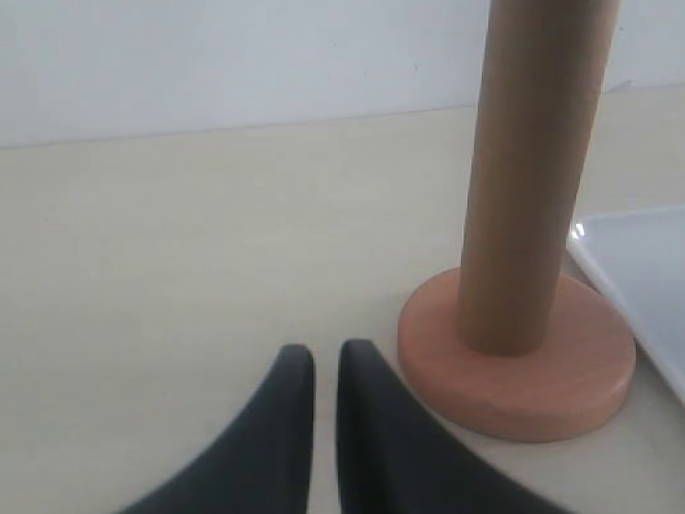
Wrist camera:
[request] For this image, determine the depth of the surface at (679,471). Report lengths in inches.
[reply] It's 11.8 in away.
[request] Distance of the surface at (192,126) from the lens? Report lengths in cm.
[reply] The surface at (192,126) sits about 66.0 cm away.
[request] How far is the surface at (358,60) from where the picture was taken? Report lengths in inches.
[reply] That's 25.2 in.
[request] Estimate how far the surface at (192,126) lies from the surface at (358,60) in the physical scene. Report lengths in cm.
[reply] Approximately 18.4 cm.
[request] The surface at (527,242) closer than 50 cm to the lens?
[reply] Yes.
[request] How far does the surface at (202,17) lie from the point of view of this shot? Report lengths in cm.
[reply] About 59.7 cm.
